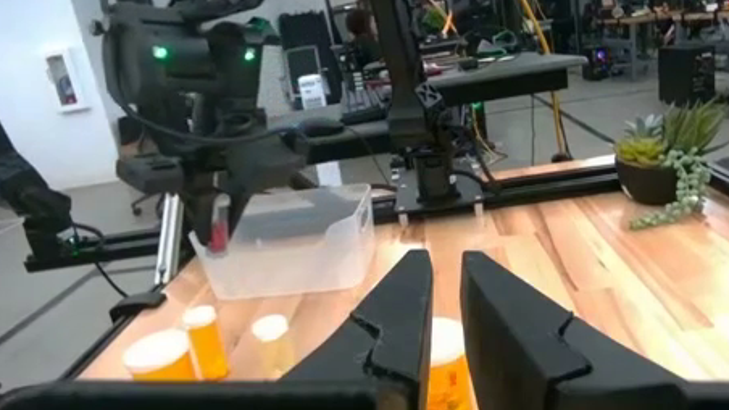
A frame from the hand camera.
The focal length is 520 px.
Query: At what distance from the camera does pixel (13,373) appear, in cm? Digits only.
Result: 214.4
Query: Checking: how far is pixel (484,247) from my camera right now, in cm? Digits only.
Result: 63.1
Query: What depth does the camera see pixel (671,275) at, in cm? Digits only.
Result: 49.1
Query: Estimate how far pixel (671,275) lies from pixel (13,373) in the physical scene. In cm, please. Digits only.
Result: 240.9
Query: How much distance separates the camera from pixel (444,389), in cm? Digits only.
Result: 34.6
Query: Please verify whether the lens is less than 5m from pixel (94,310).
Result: Yes
